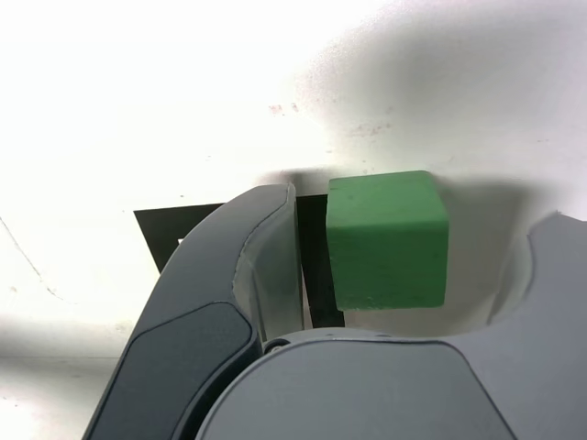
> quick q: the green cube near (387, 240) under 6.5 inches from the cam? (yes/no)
Yes.
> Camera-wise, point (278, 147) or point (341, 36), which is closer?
point (341, 36)
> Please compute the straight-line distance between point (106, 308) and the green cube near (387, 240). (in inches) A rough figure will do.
7
